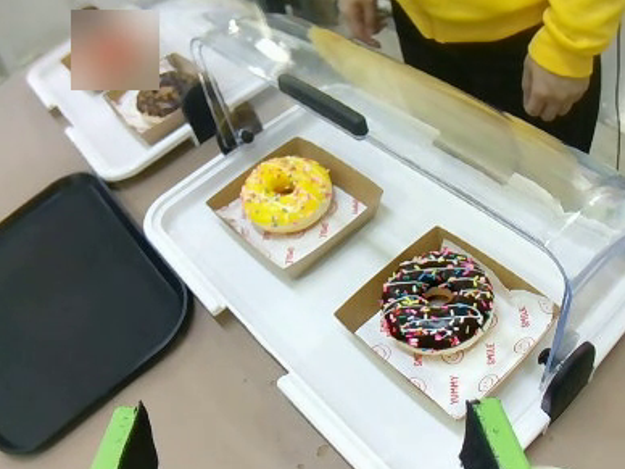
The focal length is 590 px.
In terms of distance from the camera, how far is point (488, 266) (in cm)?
49.7

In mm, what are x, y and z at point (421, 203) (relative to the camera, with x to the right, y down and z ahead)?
(107, -30, 570)

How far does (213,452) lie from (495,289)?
0.281 m

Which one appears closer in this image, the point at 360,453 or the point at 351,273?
the point at 360,453

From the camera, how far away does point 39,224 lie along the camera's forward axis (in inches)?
27.43

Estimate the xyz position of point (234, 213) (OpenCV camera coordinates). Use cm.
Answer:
(-8.3, -2.2, 61.5)

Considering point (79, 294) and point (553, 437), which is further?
point (79, 294)

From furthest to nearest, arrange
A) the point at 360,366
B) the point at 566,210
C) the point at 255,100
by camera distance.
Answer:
the point at 255,100 → the point at 360,366 → the point at 566,210

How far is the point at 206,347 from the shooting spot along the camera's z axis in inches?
21.54

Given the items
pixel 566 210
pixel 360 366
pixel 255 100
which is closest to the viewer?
pixel 566 210

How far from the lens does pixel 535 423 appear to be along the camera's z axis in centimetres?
39.7

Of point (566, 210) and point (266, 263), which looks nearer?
point (566, 210)

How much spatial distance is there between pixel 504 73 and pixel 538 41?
135 millimetres

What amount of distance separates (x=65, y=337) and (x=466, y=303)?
15.95 inches

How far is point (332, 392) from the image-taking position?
0.476m

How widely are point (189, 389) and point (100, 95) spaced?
0.530 meters

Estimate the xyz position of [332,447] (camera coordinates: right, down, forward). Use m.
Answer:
(0.016, 0.174, 0.460)

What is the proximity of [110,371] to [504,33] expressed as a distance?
610mm

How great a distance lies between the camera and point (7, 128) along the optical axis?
87.3cm

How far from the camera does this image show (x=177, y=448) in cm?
49.1

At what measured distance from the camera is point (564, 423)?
420mm

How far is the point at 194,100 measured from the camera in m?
0.641

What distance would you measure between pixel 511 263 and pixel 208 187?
338mm
